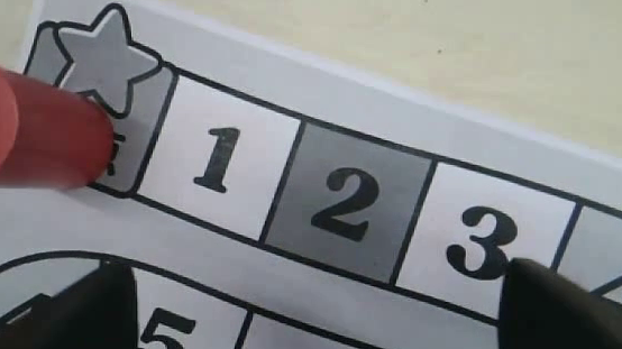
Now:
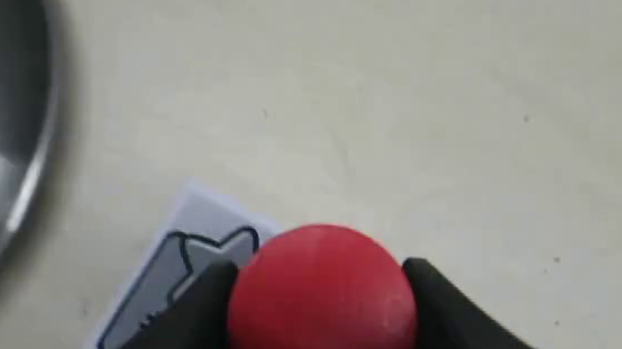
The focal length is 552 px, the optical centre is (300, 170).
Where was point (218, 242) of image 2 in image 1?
[88, 26]
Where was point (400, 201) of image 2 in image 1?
out of view
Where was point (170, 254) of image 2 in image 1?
[45, 45]
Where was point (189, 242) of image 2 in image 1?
[61, 31]
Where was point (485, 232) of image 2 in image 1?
out of view
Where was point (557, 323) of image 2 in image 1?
[438, 44]
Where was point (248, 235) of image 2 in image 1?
[116, 12]
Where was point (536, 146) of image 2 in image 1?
out of view
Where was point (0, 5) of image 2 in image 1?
out of view
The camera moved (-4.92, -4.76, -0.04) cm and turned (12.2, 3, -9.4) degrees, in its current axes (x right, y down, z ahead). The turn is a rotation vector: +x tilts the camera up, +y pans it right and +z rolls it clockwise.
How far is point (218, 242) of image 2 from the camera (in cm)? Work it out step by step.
Same point in image 1: (88, 26)
Lens distortion: small
Corrected for the turn = (88, 26) rotated by (-12.2, -3, 9.4) degrees = (80, 110)
Shift in x = 80 - 218 = -138 px
Pixels from centre = 80 - 300 = -220 px
Depth = (focal length * move right - pixels from centre * move ahead) / shift = (552 * (-4.92) - (-220) * (-0.04)) / (-138) = (-2715.84 - 8.8) / (-138) = -2724.64 / (-138) = 19.7 cm
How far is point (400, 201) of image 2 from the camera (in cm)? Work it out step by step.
Same point in image 1: out of view, so can't triangulate
Depth ≈ 20.5 cm
